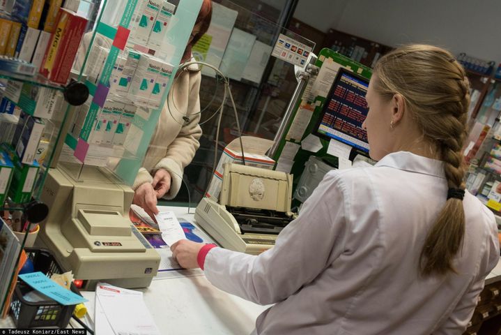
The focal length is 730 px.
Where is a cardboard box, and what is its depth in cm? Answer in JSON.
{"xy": [63, 46], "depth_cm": 143.8}
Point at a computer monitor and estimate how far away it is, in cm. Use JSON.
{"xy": [345, 111], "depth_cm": 259.3}
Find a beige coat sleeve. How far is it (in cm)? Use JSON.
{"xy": [184, 139], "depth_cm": 252.9}
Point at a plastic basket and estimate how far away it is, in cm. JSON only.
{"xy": [40, 308], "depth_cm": 149.7}
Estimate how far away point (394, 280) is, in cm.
152.3
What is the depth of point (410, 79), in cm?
157.3
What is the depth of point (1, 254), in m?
1.492
